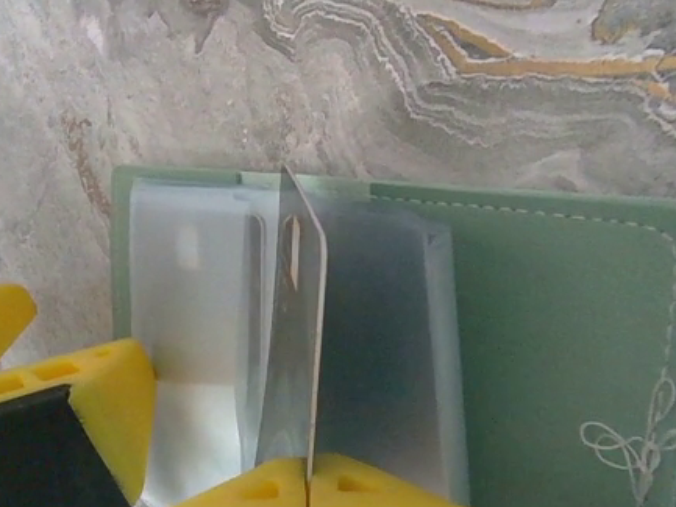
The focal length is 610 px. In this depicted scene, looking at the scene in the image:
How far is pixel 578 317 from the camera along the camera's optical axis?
9.8cm

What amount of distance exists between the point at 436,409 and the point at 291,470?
0.109ft

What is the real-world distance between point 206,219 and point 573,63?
0.085 meters

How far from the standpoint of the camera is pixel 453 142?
11.3 cm

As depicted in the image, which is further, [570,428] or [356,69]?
[356,69]

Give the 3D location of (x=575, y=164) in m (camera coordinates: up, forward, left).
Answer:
(0.014, 0.098, -0.037)

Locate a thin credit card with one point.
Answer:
(302, 334)

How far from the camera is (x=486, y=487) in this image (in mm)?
110

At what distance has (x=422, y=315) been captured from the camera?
0.110 m

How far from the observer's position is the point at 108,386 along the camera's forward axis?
0.141 m

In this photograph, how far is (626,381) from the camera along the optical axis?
9.3 cm

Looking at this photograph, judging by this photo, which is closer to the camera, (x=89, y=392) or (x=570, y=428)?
(x=570, y=428)

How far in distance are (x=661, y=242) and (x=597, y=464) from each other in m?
0.035

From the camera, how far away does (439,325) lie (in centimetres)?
10.9

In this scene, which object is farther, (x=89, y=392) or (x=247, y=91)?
(x=247, y=91)

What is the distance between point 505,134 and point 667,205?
0.093 feet

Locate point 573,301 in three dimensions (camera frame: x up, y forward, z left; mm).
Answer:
(-8, 99, -37)

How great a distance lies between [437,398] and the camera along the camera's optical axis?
108 millimetres

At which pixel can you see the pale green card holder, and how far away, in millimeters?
[564,334], 100 millimeters
